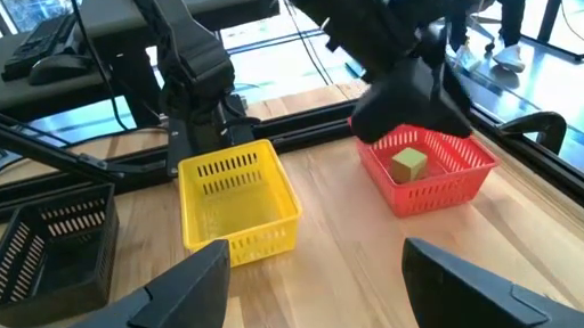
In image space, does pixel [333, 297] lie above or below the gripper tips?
In the picture, pixel [333, 297] is below the gripper tips.
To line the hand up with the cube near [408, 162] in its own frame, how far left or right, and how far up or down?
Shift 13.1 cm right and 6.5 cm down.
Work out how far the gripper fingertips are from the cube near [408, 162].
Around 35.0 cm to the cube near [408, 162].
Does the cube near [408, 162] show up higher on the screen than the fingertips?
Yes.
